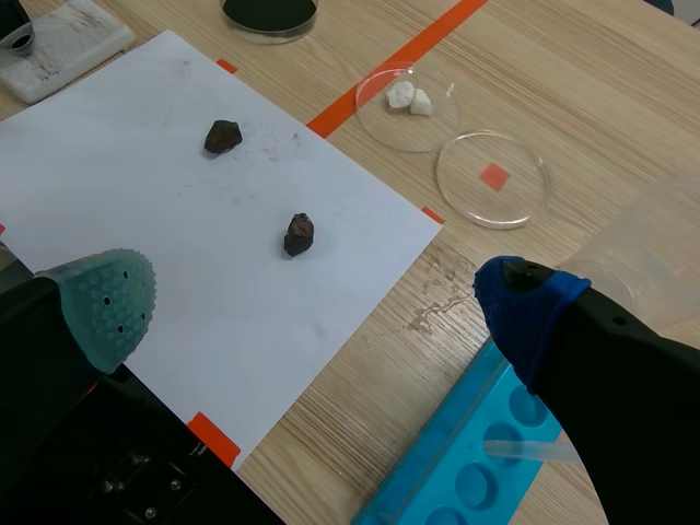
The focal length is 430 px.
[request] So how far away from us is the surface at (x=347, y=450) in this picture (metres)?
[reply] 0.247
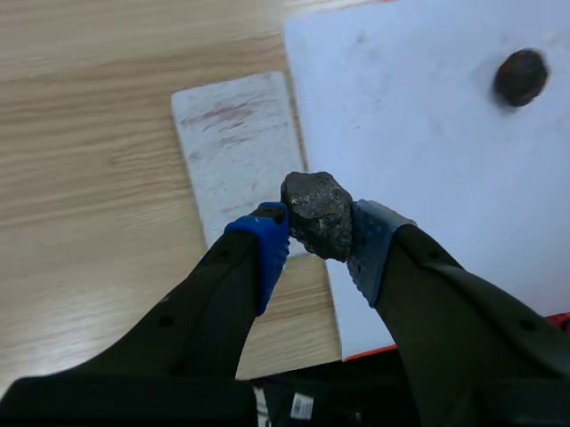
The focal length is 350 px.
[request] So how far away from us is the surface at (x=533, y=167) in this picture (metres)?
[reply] 0.209
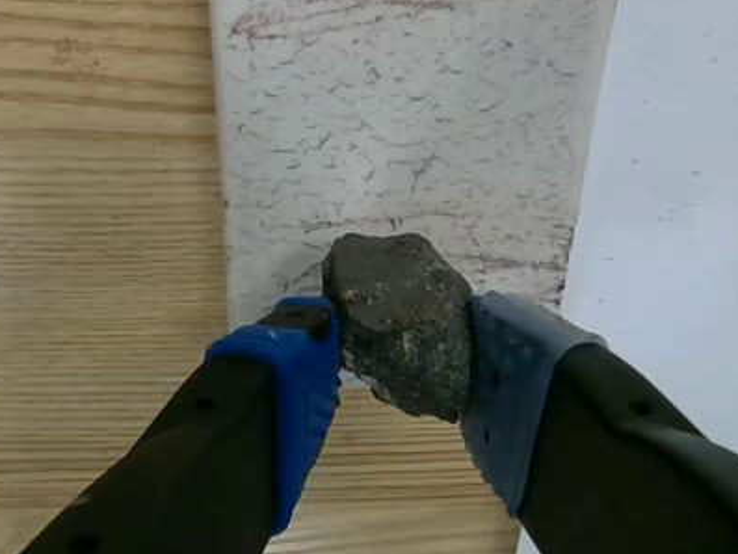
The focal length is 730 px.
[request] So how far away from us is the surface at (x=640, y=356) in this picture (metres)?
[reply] 0.154
